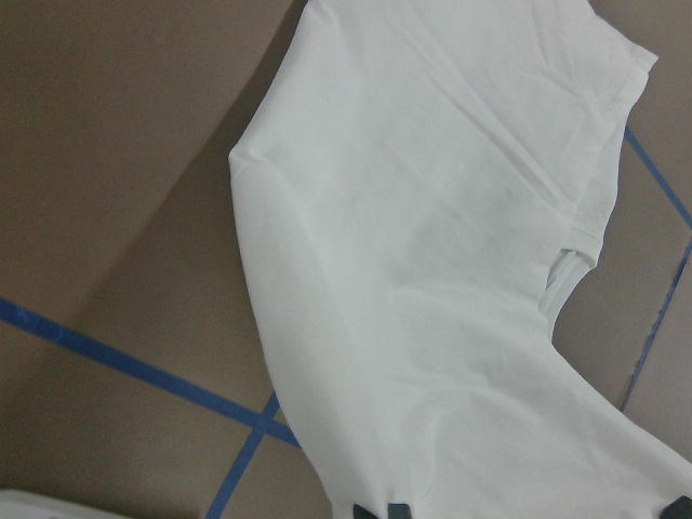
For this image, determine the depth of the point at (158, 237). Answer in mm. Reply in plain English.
The distance from the camera to the point at (158, 237) comes out to 295 millimetres.
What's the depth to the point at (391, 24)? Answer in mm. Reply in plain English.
Along the camera's viewing axis, the point at (391, 24) is 354 millimetres out.
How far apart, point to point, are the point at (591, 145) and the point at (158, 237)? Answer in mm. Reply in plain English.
The point at (591, 145) and the point at (158, 237) are 392 millimetres apart.
